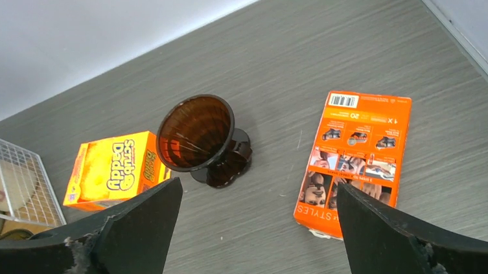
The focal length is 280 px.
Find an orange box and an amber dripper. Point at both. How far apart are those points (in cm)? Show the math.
Orange box: pixel (357, 151), depth ≈ 32.7 cm
Amber dripper: pixel (205, 148), depth ≈ 40.0 cm
Difference across the image ≈ 19.3 cm
Depth difference = 40.0 - 32.7 = 7.3 cm
Distance = √(difference across the image² + depth difference²) = √(19.3² + 7.3²) = 20.6 cm
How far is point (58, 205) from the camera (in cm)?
46.6
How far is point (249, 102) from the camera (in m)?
0.436
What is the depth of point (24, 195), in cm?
42.4
